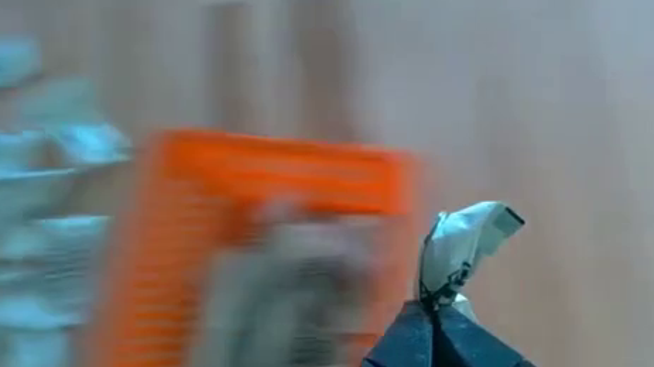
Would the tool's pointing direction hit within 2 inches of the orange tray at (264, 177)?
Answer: No.
